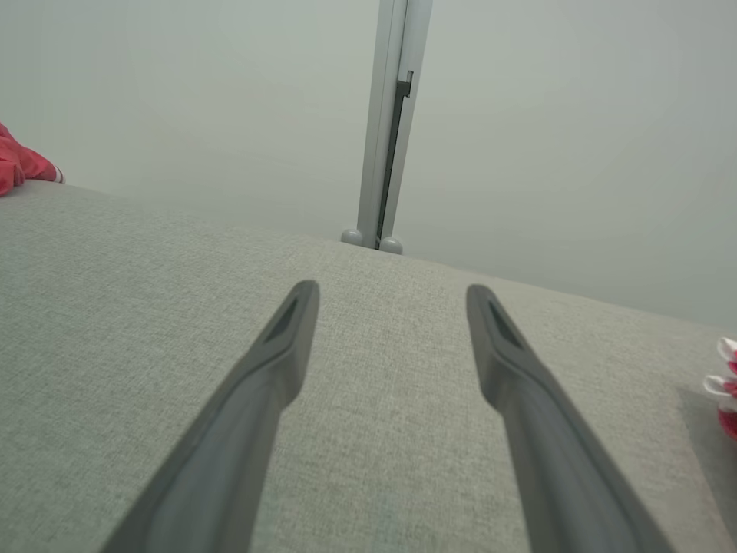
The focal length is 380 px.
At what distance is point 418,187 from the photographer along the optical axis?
597mm

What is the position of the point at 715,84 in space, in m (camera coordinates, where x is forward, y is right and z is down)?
(0.418, 0.428, -0.238)

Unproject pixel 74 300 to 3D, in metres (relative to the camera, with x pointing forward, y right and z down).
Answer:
(0.238, -0.180, 0.015)

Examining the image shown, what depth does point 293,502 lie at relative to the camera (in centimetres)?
15.0

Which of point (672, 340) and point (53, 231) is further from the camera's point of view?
point (53, 231)

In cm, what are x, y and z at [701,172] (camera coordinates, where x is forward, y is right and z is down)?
(46.6, 45.0, -14.1)

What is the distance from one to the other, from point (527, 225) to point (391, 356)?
0.439 metres

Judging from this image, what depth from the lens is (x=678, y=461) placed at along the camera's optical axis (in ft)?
0.587

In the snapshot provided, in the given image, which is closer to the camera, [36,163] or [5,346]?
[5,346]

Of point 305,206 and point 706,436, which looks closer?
point 706,436

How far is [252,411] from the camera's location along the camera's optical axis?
0.071m

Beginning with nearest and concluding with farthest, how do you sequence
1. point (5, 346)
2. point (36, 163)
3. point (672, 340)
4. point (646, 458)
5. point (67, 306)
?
point (646, 458) < point (5, 346) < point (67, 306) < point (672, 340) < point (36, 163)

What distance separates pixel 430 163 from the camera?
0.572 meters

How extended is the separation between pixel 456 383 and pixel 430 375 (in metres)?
0.015

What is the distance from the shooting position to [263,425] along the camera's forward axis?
0.237 ft

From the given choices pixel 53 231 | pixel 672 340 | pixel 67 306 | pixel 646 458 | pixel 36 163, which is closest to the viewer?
pixel 646 458

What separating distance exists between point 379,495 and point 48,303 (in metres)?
0.224

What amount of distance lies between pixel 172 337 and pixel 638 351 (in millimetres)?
311

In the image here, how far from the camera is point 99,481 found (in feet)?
0.492

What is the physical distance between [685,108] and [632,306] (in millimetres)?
299

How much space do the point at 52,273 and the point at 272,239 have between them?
15.6 centimetres

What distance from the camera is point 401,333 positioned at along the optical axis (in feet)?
0.797

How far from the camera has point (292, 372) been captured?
0.085 m
